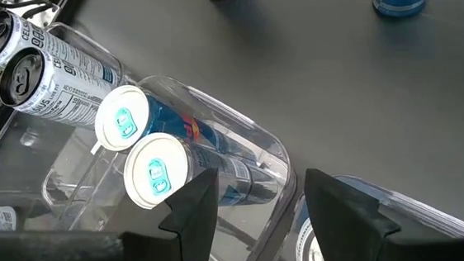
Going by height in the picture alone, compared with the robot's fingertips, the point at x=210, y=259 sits lower.
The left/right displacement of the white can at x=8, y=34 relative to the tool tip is 23.2 cm left.
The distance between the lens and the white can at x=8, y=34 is 25.6 cm.
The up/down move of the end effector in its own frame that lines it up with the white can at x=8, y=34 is 5.3 cm up.
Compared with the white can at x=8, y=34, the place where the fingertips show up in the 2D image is lower.
